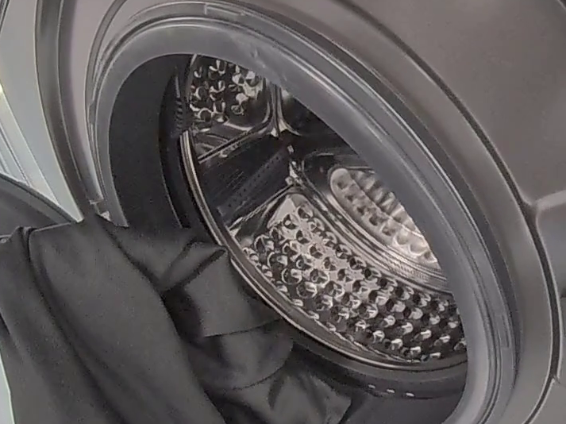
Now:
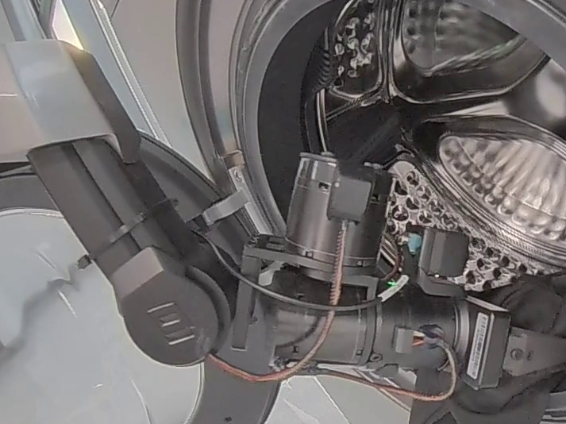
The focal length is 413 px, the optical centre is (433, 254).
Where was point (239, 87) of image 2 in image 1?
[92, 137]
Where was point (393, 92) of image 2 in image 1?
[282, 125]
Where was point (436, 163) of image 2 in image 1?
[328, 195]
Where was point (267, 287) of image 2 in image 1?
moved
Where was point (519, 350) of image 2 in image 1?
moved
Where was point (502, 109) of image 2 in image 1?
hidden
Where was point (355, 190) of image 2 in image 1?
moved
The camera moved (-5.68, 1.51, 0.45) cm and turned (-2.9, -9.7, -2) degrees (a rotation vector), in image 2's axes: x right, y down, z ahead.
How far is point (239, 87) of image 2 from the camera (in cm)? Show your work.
In image 1: (92, 137)
Lens distortion: too large to triangulate
Depth ≈ 25.8 cm
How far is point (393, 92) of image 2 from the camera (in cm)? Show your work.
In image 1: (282, 125)
Lens distortion: too large to triangulate
Depth ≈ 56.6 cm
